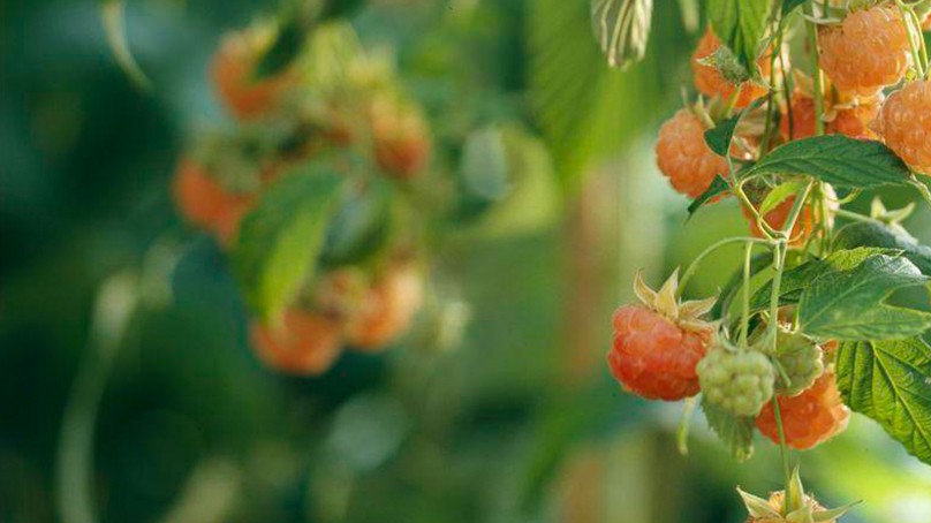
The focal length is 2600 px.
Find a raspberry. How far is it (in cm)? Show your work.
Pixel: (659, 343)
Endpoints: (649, 398), (673, 275)
Span in pixels = √((673 - 649)² + (398 - 275)²) = 125 px
True span ≈ 2.5 cm
Distance = focal length × true span / span in pixels = 2600 × 2.5 / 125 = 52.0 cm
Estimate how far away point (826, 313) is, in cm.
48.9
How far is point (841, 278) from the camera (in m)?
0.496
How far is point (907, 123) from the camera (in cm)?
51.1
